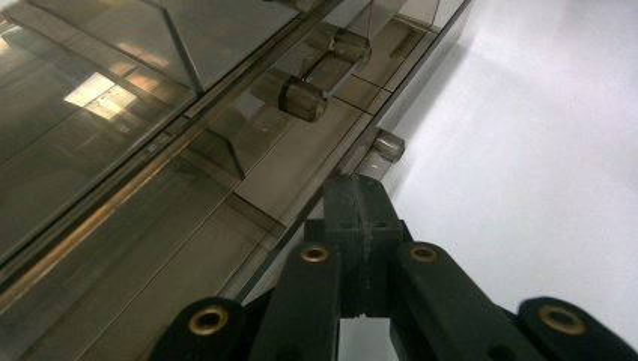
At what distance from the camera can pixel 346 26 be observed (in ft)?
0.333

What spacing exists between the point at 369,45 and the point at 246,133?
0.046 metres

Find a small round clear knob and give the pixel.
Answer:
[388, 145]

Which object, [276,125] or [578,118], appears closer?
[276,125]

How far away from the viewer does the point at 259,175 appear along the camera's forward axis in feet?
0.448

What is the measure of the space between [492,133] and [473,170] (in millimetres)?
25

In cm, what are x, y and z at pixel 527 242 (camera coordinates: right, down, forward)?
(8.1, 2.4, 12.6)

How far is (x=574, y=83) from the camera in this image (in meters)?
0.169

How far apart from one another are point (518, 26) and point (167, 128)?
21.3cm

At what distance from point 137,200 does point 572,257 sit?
0.481 ft

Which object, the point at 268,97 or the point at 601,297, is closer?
the point at 268,97

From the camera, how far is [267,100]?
0.274ft

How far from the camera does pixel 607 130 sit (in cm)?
15.4

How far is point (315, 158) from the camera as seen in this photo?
142mm

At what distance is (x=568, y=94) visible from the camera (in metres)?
0.165

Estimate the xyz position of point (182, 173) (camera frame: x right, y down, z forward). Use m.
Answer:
(-0.029, -0.002, 0.070)

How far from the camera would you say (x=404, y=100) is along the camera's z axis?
0.502 ft

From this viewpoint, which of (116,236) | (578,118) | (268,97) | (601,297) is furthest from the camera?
(578,118)
